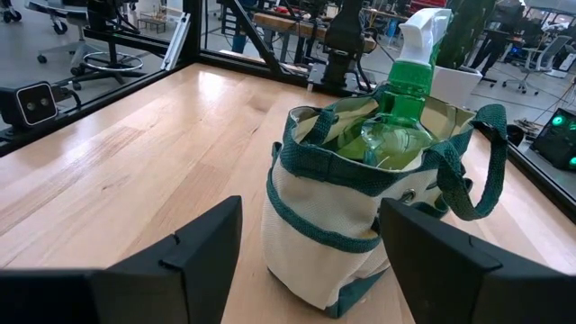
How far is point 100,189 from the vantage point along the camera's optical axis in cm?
29.4

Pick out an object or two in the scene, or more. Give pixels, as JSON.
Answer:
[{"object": "bright green spray bottle", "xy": [401, 99]}]

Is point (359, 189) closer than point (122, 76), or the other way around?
point (359, 189)

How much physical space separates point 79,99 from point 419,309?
507 mm

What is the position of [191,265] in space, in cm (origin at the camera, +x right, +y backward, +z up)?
(-2.1, -6.3, -2.3)

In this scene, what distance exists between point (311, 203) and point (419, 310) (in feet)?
0.304

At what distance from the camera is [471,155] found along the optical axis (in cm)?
55.4

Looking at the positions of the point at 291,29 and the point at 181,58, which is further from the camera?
the point at 291,29

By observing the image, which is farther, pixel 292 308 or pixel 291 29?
pixel 291 29

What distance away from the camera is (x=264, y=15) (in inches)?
71.61

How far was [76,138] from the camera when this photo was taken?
1.186 ft

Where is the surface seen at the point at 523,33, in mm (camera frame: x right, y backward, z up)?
(3530, -4321, 1889)

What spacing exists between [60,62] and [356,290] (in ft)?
11.070

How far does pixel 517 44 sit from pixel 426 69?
224.47 inches

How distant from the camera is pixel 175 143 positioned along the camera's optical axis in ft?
1.292

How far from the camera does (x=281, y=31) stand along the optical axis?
183.8cm

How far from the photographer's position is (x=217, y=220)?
0.274 feet

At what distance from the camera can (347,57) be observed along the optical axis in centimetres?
67.6
